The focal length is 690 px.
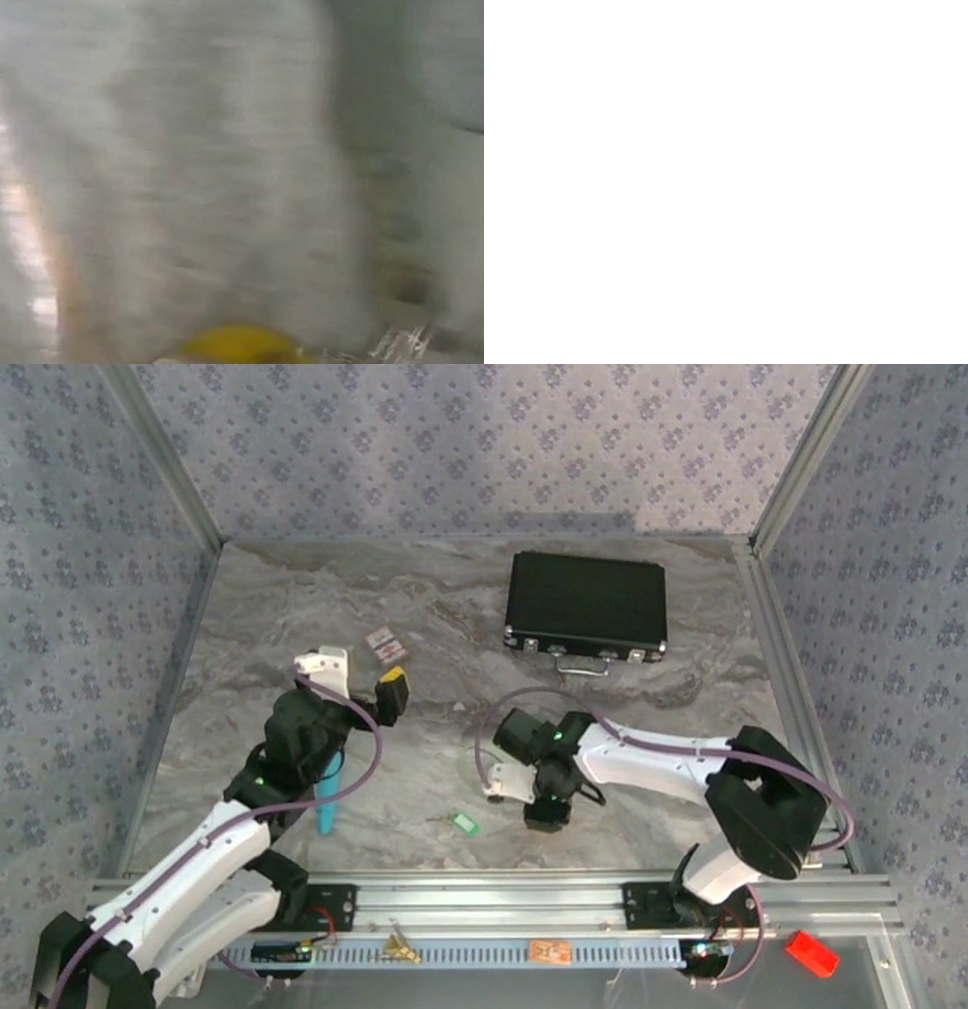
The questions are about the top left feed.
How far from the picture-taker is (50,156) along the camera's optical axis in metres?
0.10

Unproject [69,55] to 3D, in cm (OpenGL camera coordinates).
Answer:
(-2.4, 1.7, -9.4)

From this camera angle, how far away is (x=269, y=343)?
0.345 ft

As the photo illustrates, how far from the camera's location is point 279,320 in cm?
10.5

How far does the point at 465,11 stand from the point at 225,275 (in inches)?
1.89

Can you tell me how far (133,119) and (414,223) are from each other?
1.67 inches

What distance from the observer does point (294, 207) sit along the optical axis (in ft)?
0.33

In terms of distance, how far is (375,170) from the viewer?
0.10m

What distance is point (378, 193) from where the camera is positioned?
0.326 ft

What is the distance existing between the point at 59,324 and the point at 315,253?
0.04 meters

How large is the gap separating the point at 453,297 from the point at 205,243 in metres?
0.04

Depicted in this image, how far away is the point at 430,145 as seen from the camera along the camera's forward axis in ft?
0.32

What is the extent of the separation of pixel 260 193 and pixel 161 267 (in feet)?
0.06

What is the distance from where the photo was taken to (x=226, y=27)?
0.305ft

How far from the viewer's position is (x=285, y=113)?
0.10 meters

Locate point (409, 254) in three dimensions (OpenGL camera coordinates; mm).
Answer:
(24, -11, -102)

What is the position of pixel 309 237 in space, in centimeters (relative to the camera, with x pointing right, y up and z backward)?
(1.0, -0.8, -10.1)

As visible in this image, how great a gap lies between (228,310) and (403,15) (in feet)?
0.16
